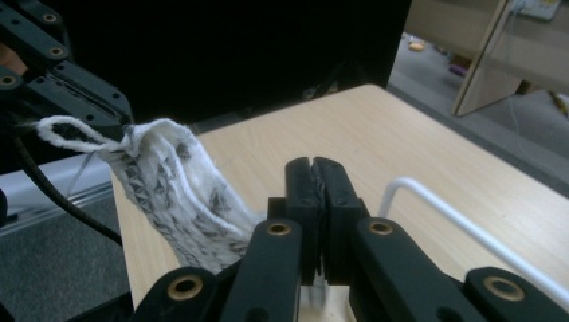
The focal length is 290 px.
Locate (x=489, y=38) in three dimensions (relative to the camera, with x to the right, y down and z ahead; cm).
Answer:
(99.1, -59.3, 139.7)

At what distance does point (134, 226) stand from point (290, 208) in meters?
0.392

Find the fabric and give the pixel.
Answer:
(177, 201)

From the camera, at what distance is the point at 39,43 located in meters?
0.133

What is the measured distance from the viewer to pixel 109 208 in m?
1.142

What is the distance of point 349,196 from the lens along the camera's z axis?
0.082 meters

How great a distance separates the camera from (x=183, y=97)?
107.9 cm

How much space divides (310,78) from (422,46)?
1.427m

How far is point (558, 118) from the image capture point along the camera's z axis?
164.4cm

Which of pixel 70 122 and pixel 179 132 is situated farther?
pixel 179 132

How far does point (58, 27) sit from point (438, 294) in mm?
185

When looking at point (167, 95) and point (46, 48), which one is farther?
point (167, 95)

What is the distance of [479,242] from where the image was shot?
37.4 centimetres

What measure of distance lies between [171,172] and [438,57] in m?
2.592

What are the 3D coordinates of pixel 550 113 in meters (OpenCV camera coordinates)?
(1.549, -0.276, 1.682)

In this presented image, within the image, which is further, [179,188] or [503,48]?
[503,48]

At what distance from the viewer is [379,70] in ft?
4.803

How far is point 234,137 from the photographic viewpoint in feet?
1.787
